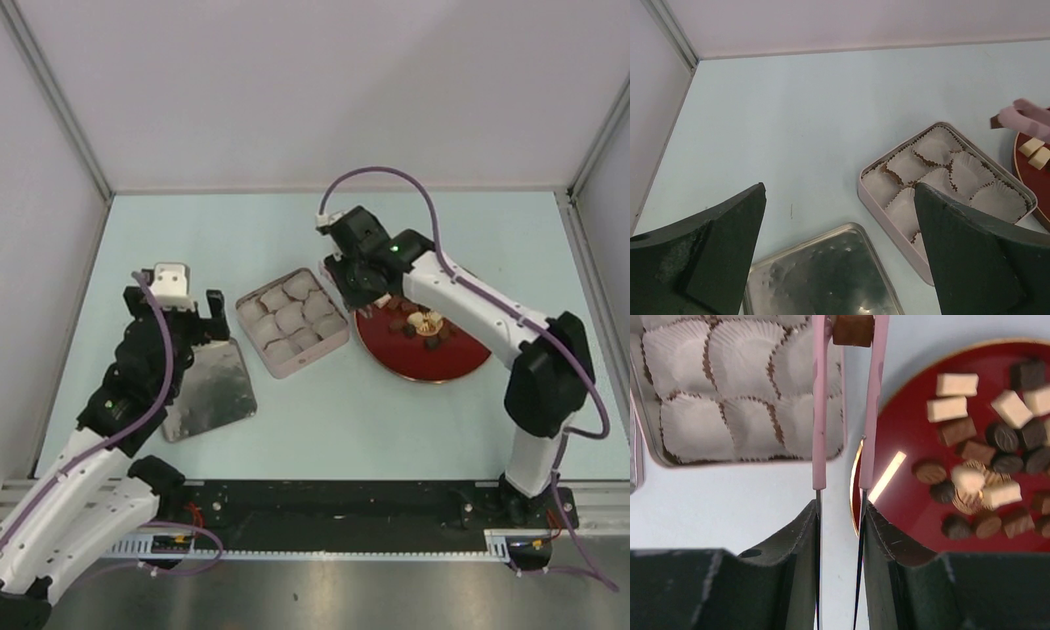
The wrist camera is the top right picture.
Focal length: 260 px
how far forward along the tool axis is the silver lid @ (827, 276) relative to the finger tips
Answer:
1.6cm.
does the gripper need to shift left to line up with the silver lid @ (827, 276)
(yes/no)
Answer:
yes
